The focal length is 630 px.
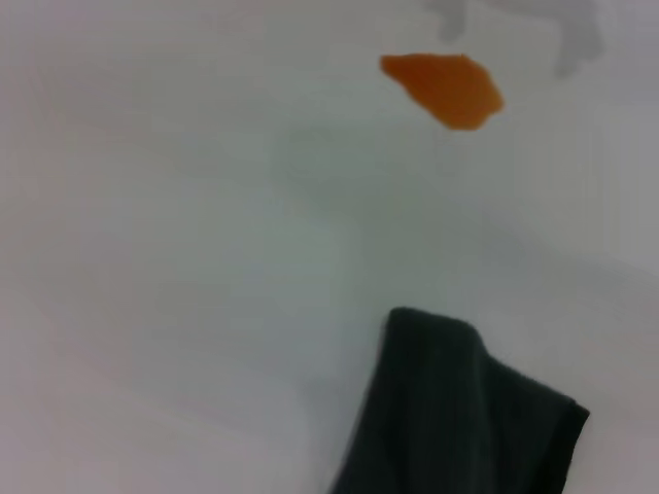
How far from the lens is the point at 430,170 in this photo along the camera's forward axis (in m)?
0.33

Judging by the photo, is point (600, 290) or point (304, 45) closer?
point (600, 290)

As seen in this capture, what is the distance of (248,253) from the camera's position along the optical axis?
30.8 cm

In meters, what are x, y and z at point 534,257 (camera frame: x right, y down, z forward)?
(0.103, 0.004, 0.307)

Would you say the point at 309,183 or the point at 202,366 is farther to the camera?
the point at 309,183

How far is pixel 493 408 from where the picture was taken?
0.881ft

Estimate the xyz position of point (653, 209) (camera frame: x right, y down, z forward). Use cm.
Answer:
(16.7, -2.0, 32.1)

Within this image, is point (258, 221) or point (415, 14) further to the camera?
point (415, 14)

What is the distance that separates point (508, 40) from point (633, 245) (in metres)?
0.15

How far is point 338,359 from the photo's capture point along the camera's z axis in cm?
28.0

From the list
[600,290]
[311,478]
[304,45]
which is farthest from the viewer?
[304,45]

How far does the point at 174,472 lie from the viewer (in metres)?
0.26

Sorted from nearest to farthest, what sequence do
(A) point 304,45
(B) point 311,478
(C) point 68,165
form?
(B) point 311,478 → (C) point 68,165 → (A) point 304,45

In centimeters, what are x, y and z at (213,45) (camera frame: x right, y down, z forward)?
(-6.6, -12.3, 38.1)

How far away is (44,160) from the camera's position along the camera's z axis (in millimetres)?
336

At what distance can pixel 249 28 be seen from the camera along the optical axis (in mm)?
388

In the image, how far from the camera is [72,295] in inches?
11.65

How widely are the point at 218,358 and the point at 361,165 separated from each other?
12.8 cm

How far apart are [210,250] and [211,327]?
4.1 centimetres

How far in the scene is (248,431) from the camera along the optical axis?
0.26 meters

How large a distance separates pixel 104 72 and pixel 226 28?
0.08 meters

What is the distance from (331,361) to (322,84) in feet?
0.55

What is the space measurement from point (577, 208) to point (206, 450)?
0.703 feet
